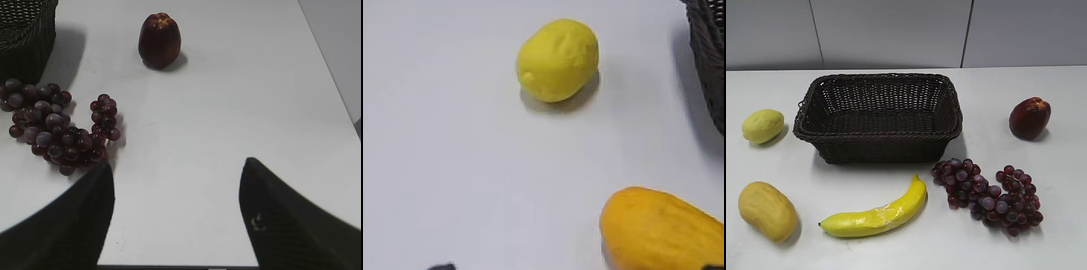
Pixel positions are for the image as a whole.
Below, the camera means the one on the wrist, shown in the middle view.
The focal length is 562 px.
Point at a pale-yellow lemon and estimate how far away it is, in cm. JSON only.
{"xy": [557, 59], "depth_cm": 44.0}
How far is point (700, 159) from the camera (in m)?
0.443
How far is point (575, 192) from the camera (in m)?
0.420
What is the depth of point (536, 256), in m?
0.384
